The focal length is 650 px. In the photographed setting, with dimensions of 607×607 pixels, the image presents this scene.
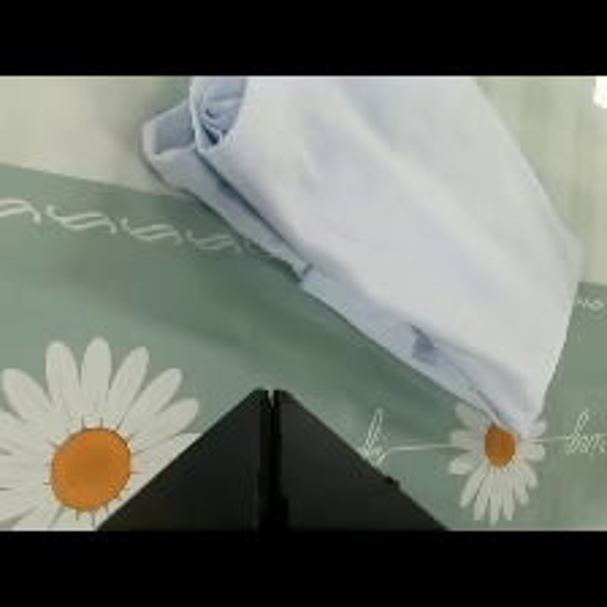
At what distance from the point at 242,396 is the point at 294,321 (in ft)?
0.174

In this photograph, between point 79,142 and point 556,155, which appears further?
point 556,155

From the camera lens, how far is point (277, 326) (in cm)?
36.0

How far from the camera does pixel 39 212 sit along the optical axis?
0.932 ft

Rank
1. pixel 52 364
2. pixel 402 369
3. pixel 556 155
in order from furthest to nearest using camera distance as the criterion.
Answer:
pixel 556 155 → pixel 402 369 → pixel 52 364

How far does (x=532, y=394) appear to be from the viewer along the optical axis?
1.362ft

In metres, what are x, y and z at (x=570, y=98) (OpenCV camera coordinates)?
(0.235, -0.176, 0.532)

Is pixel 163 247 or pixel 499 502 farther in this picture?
pixel 499 502

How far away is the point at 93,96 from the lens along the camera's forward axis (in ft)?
0.978

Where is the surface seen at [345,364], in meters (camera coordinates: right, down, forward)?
(0.037, 0.030, 0.390)

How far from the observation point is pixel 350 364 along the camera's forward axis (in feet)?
1.288

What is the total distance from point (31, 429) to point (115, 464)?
0.043 metres

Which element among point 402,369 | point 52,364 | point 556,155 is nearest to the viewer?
point 52,364

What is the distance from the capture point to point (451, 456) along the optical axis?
44.8 cm

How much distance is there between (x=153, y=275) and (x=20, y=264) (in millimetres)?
62

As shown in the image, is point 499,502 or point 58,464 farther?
point 499,502

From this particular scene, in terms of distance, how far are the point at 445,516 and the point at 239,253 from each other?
9.40 inches

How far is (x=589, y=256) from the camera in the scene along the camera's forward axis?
21.58 inches

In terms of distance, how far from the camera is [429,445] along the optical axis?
0.435 metres

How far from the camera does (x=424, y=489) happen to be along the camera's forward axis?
1.416 ft

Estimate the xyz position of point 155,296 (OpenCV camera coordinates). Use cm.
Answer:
(-6.2, -0.8, 31.6)

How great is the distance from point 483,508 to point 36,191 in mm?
369

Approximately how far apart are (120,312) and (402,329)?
0.576ft
